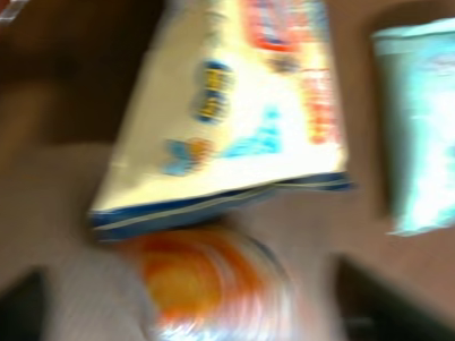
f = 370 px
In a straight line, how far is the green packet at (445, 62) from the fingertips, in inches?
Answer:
8.5 in in a straight line.
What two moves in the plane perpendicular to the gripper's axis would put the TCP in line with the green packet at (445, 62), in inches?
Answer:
It's 6.1 in right and 1.3 in up in the gripper's frame.
